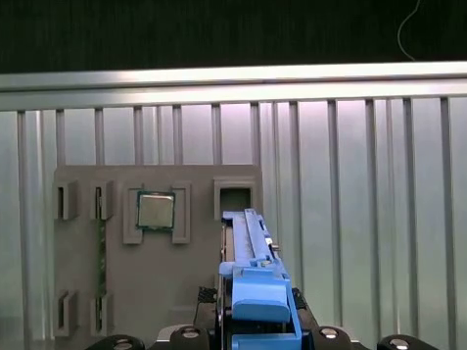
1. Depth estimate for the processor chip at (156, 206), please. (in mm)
372 millimeters.
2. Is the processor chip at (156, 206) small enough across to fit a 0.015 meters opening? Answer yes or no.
No.
